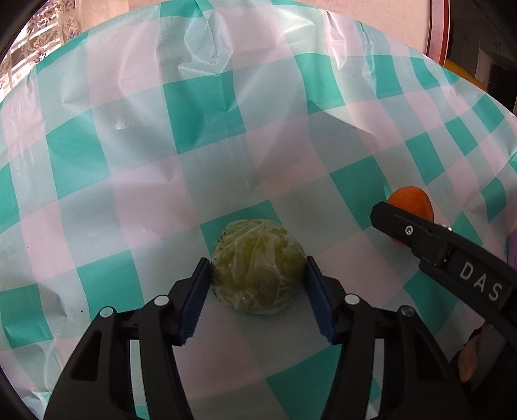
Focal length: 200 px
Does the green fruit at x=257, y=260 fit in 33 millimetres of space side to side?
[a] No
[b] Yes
a
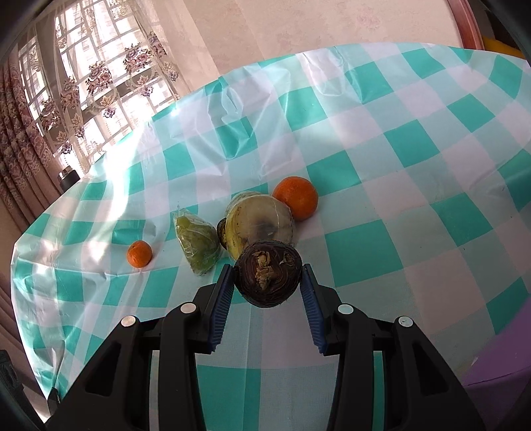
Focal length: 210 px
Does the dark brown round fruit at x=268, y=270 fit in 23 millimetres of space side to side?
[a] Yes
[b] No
b
